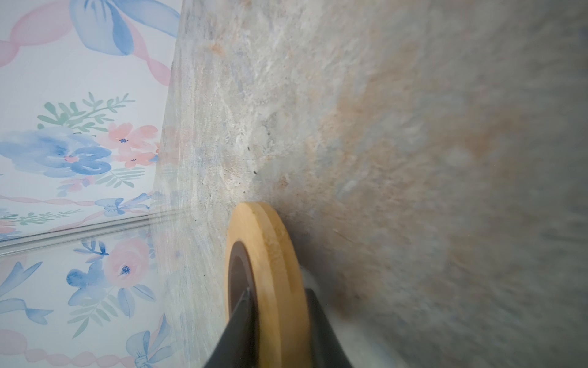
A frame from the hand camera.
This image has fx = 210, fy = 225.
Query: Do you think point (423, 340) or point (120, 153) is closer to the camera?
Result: Point (423, 340)
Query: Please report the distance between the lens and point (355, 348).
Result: 0.090m
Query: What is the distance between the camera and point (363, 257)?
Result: 0.083m
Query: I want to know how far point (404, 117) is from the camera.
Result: 0.066m
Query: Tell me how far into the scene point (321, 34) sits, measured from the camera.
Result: 0.087m
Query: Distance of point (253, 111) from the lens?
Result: 0.134m
